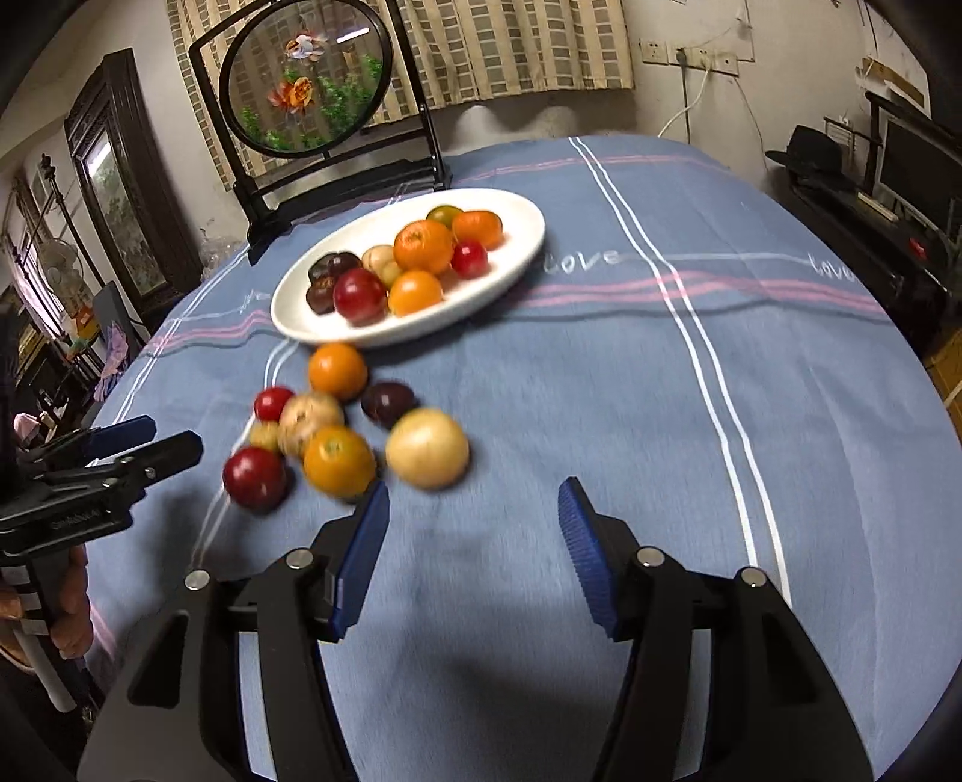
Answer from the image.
The pale yellow fruit near (428, 452) — how wide is it in reality in centimeters? 3.8 cm
how far between the large orange mandarin near (425, 242) and the white oval dish near (522, 218)
Give it in centimeters. 11.2 cm
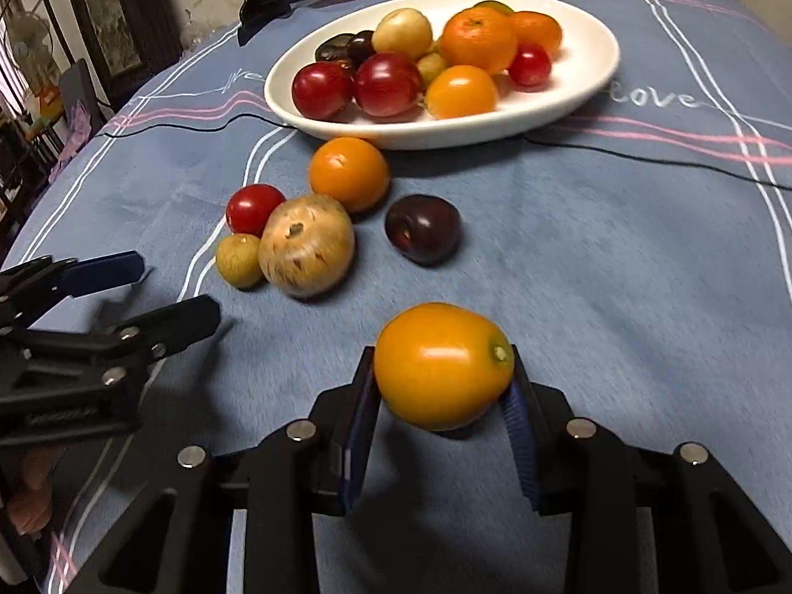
The orange tomato-like fruit near (442, 363) — how wide is it in reality in centimeters? 3.5 cm
how far between the orange tomato-like fruit near (442, 363) and the smaller orange near (533, 27)
Give it in centimeters. 24.5 cm
